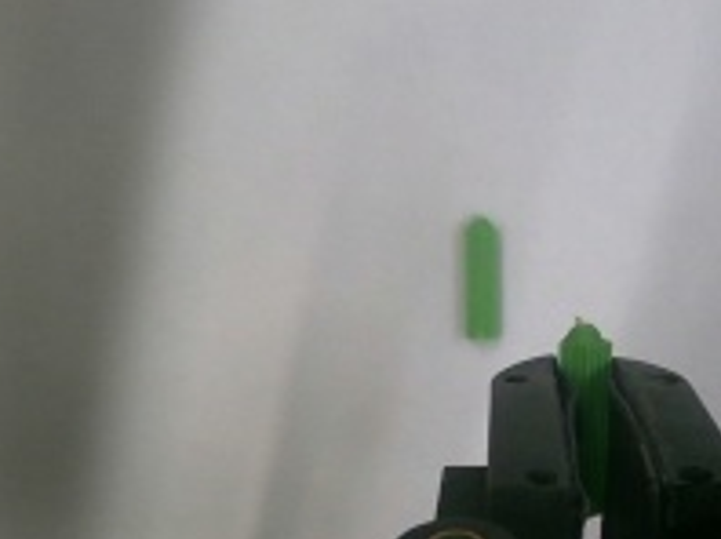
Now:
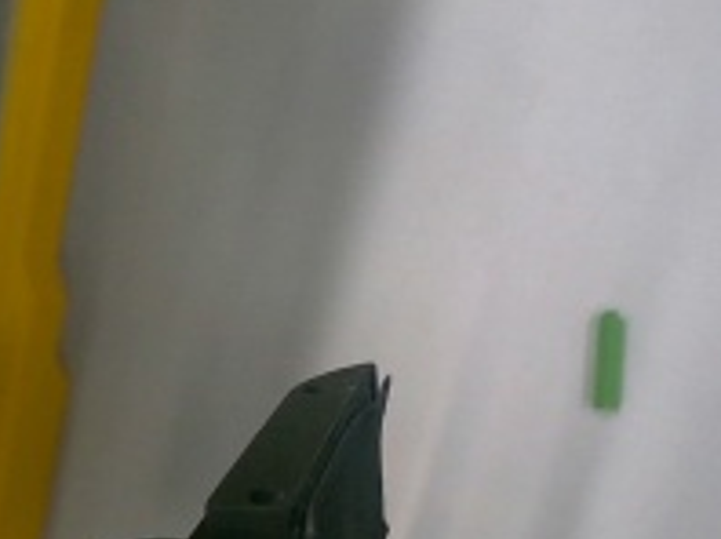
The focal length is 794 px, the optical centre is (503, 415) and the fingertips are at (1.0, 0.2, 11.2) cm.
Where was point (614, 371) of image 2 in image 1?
[489, 291]
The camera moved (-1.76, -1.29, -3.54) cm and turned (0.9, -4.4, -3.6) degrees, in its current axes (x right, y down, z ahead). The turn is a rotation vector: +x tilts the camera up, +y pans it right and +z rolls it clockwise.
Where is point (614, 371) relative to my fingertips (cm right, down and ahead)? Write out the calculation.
Match in image 1: (489, 291)
Lens distortion: small
With the camera's turn undone = (489, 291) rotated by (-0.9, 4.4, 3.6) degrees = (557, 305)
Parallax in y = 305 - 371 = -66 px
Pixels from centre = 305 - 415 = -110 px
Depth = (focal length · move down - pixels from centre · move ahead) / parallax = (794 · (-1.29) - (-110) · (-3.54)) / (-66) = (-1024.26 - 389.4) / (-66) = -1413.66 / (-66) = 21.4 cm
Right of the camera = (x - centre x) · depth / focal length = (614 - 503) · 21.4 / 794 = 3.0 cm
Down from the camera = (y - centre y) · depth / focal length = (371 - 415) · 21.4 / 794 = -1.2 cm
Offset = (right, down, depth) - fingertips = (3.0, -1.2, 21.4) - (1.0, 0.2, 11.2) = (2.0, -1.4, 10.2) cm
Is that point where the fingertips would close? no
